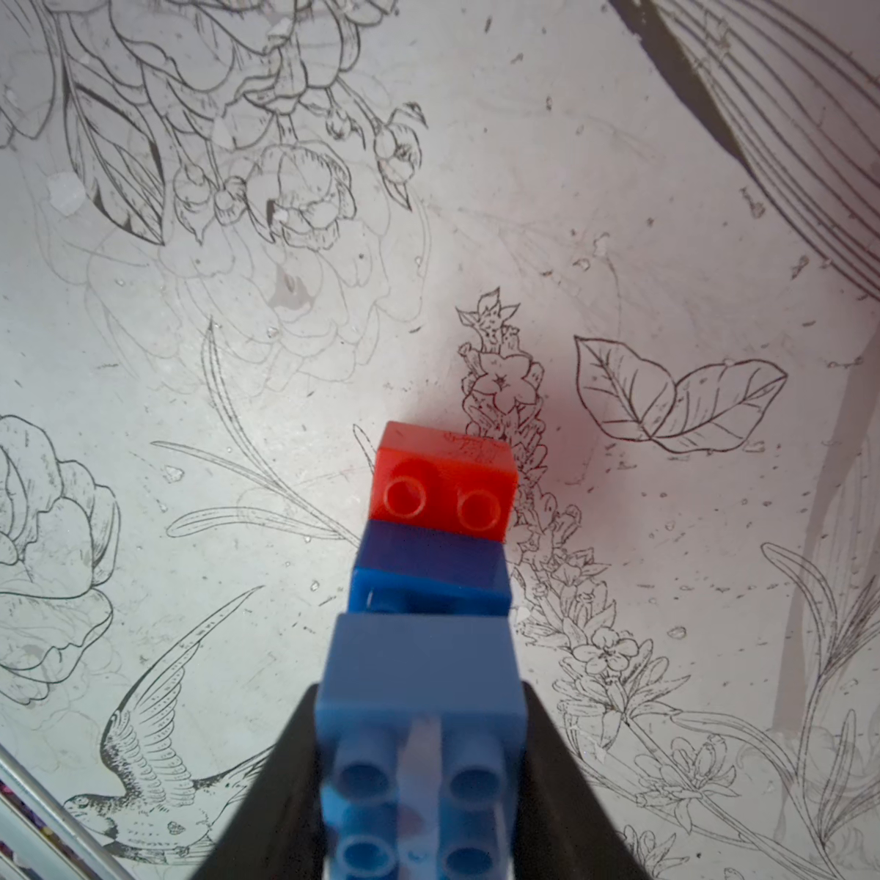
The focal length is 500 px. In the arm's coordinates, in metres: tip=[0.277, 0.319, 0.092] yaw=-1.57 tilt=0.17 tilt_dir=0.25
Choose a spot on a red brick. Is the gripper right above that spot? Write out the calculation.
Red brick: at (442, 489)
Where the gripper would land: (421, 714)
Offset right in the picture ≈ 0.004 m
Offset up in the picture ≈ 0.033 m
Picture right, in the arm's axes = (cos(yaw), sin(yaw)) = (cos(-1.57), sin(-1.57)) = (0.001, -1.000)
Picture up, in the arm's axes = (-sin(yaw), cos(yaw)) = (1.000, 0.001)
Move = offset right * picture right + offset up * picture up = 0.004 * (0.001, -1.000) + 0.033 * (1.000, 0.001) = (0.033, -0.004) m
Goal = tip + move = (0.277, 0.319) + (0.033, -0.004) = (0.310, 0.315) m
Distance to move = sqrt(0.033^2 + (-0.004)^2) = 0.033 m
Lined up (within 0.02 m)? 0.033 >= 0.02, so no
